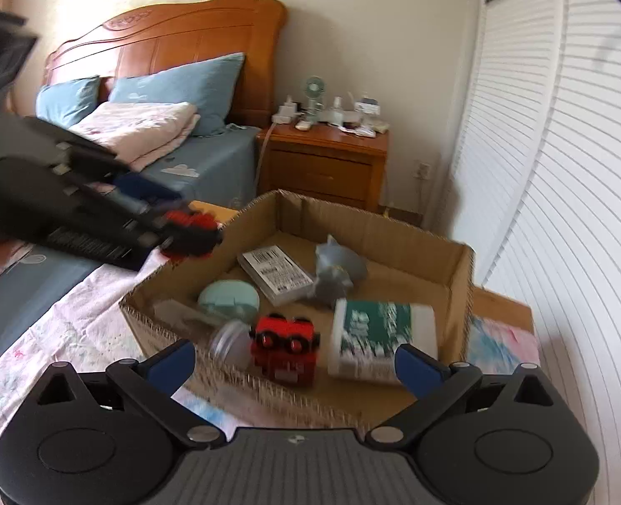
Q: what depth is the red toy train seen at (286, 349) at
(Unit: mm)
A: 216 millimeters.
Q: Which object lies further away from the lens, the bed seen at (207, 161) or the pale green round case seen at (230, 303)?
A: The bed.
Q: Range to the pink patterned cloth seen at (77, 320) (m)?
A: 0.277 meters.
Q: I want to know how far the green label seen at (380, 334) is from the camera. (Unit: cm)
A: 22.7 centimeters.
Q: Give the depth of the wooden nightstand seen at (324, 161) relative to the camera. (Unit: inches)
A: 42.7 inches.
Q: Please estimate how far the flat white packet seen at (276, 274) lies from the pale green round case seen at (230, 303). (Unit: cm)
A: 6.7 centimeters.
